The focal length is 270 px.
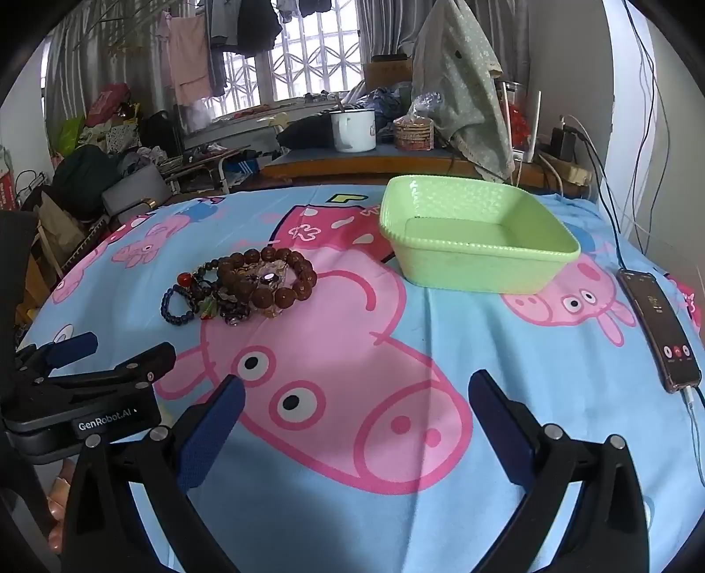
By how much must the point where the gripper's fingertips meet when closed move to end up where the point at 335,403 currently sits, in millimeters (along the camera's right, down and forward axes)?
(-13, 24, 20)

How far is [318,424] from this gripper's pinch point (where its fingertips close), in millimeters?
41

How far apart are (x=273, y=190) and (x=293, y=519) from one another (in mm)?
488

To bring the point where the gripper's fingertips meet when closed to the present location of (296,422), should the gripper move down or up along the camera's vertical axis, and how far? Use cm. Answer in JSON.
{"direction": "down", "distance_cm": 3.3}

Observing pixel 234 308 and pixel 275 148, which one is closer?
pixel 234 308

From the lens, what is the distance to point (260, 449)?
5.06 inches

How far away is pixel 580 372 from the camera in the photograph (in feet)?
0.455

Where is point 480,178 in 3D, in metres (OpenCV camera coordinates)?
(0.229, -0.224, 0.422)

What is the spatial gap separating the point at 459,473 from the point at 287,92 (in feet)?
7.315

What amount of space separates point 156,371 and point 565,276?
343mm

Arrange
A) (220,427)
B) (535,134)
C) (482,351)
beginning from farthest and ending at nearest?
(535,134) > (482,351) > (220,427)

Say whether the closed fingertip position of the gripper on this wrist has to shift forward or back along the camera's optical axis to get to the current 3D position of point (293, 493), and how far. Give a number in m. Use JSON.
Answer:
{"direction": "back", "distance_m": 0.019}

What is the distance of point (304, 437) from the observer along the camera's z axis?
0.135m

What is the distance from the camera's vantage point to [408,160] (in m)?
0.437

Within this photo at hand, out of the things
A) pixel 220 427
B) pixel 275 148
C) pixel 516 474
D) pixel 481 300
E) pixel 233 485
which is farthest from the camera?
pixel 275 148

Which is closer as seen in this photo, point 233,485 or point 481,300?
point 233,485

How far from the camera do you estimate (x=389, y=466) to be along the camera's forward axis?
0.392 feet

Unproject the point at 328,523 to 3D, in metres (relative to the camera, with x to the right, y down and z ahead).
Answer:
(-0.013, 0.108, 0.098)

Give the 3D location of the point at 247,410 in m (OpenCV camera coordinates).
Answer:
(-0.066, 0.067, 0.147)

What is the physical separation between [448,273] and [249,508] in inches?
7.95

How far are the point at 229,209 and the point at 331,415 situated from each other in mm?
399

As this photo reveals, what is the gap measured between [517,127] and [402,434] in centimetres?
63.4

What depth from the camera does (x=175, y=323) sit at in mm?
207

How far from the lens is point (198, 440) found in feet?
0.216

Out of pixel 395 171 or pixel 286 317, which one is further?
pixel 395 171

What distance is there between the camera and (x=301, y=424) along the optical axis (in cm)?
14.0

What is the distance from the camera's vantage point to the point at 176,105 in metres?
1.307
